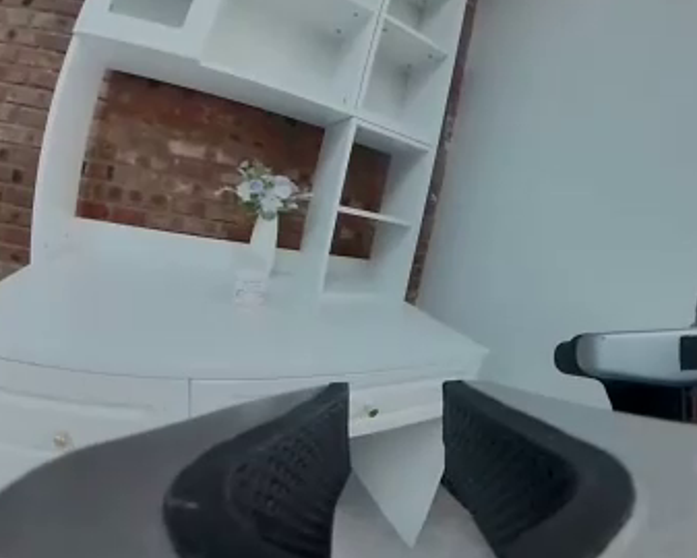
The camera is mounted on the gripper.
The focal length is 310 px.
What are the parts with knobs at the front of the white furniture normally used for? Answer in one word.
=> Storage
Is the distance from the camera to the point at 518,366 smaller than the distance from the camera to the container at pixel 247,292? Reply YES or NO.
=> NO
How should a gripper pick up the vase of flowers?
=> Grip the vase body gently and keep it upright.
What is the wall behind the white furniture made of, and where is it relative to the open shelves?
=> A brick wall is behind the open shelves.
